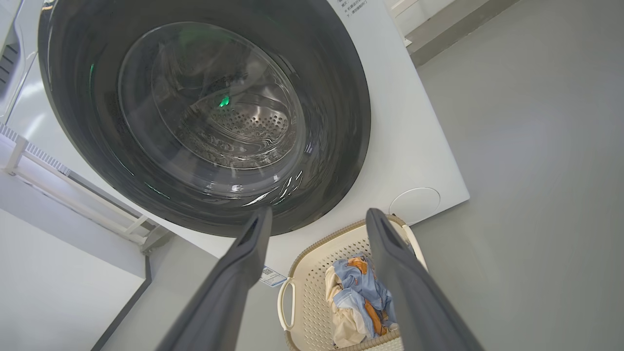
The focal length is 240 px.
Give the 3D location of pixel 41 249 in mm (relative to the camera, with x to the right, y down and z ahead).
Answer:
(-1225, 335, 1030)

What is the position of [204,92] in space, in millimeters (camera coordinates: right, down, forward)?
(-169, -132, 381)

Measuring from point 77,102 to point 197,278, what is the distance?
88.1cm

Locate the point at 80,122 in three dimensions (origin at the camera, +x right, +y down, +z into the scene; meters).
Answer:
(-0.344, -0.079, 0.347)

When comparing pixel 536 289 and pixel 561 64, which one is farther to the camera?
pixel 561 64

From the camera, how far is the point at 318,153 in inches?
14.88

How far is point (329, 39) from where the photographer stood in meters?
0.275

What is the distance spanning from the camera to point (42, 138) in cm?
38.5

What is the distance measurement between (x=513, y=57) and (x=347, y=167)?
0.733 metres

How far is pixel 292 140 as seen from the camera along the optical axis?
424mm

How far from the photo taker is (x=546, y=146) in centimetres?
47.7

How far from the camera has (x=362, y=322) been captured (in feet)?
1.394

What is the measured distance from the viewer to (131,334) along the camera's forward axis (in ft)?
3.569

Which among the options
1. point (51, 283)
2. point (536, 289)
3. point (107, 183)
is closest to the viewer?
point (536, 289)

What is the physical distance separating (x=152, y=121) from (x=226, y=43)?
191 millimetres

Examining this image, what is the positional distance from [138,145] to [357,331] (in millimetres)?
508

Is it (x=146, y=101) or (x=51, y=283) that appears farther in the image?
(x=51, y=283)

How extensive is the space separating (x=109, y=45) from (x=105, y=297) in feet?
4.751

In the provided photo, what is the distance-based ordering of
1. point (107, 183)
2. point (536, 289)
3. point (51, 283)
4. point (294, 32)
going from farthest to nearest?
point (51, 283) > point (107, 183) > point (536, 289) > point (294, 32)

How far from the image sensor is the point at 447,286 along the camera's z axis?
431 millimetres

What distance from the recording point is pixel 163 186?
0.437m

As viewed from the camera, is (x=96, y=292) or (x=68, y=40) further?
(x=96, y=292)

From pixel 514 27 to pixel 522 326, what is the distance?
94.9 cm
